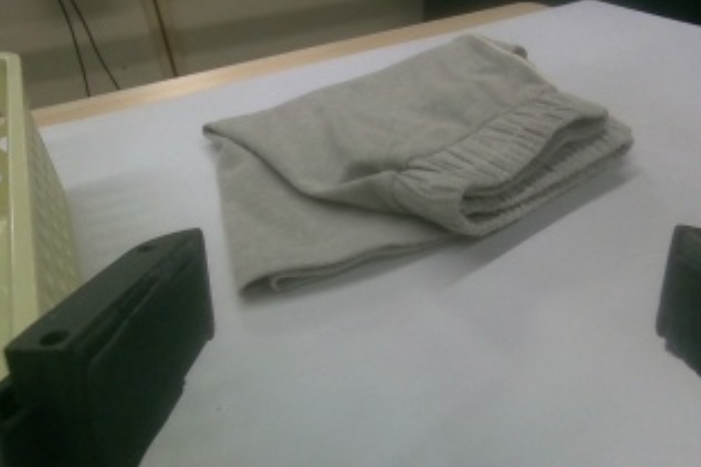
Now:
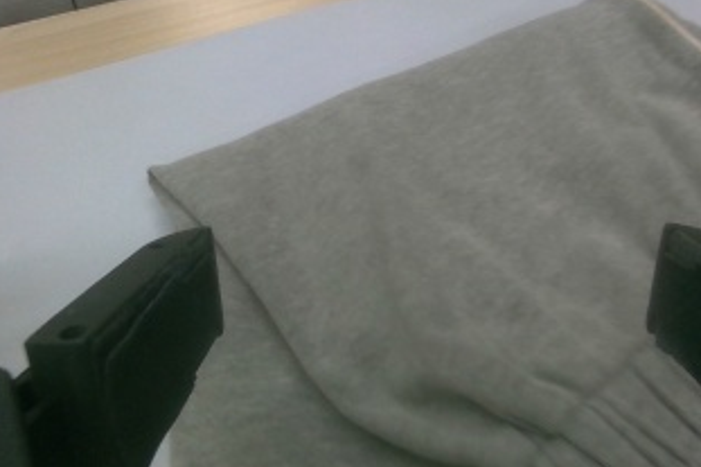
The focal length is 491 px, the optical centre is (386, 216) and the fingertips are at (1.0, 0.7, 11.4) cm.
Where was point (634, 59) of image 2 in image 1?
[469, 62]
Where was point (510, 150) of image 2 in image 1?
[402, 103]
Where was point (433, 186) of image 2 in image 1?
[358, 117]
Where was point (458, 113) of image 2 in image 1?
[374, 93]
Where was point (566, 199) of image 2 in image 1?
[429, 116]
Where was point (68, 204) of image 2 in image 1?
[155, 146]
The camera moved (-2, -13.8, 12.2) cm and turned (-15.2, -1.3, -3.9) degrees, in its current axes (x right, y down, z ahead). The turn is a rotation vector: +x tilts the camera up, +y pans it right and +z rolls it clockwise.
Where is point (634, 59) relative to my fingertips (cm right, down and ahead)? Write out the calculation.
Match in image 1: (469, 62)
Lens distortion: small
Without the rotation = (469, 62) rotated by (15.2, 1.3, 3.9) degrees = (509, -92)
Disparity in y = -92 − 59 = -151 px
Pixels from centre = -92 − 216 = -308 px
Depth = (focal length × move down − pixels from centre × move ahead) / disparity = (491 × (-13.8) − (-308) × 12.2) / (-151) = (-6775.8 − (-3757.6)) / (-151) = -3018.2 / (-151) = 20.0 cm
Right of the camera = (x − centre x) × depth / focal length = (634 − 386) × 20.0 / 491 = 10.1 cm
Down from the camera = (y − centre y) × depth / focal length = (59 − 216) × 20.0 / 491 = -6.4 cm
Offset = (right, down, depth) − fingertips = (10.1, -6.4, 20.0) − (1.0, 0.7, 11.4) = (9.1, -7.1, 8.6) cm
Would the fingertips close on that exact spot? no
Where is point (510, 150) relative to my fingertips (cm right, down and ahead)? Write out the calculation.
Match in image 1: (402, 103)
Lens distortion: small
Without the rotation = (402, 103) rotated by (15.2, 1.3, 3.9) degrees = (429, -45)
Disparity in y = -45 − 150 = -195 px
Pixels from centre = -45 − 216 = -261 px
Depth = (focal length × move down − pixels from centre × move ahead) / disparity = (491 × (-13.8) − (-261) × 12.2) / (-195) = (-6775.8 − (-3184.2)) / (-195) = -3591.6 / (-195) = 18.4 cm
Right of the camera = (x − centre x) × depth / focal length = (510 − 386) × 18.4 / 491 = 4.6 cm
Down from the camera = (y − centre y) × depth / focal length = (150 − 216) × 18.4 / 491 = -2.5 cm
Offset = (right, down, depth) − fingertips = (4.6, -2.5, 18.4) − (1.0, 0.7, 11.4) = (3.6, -3.2, 7.0) cm
Would the fingertips close on that exact spot? no
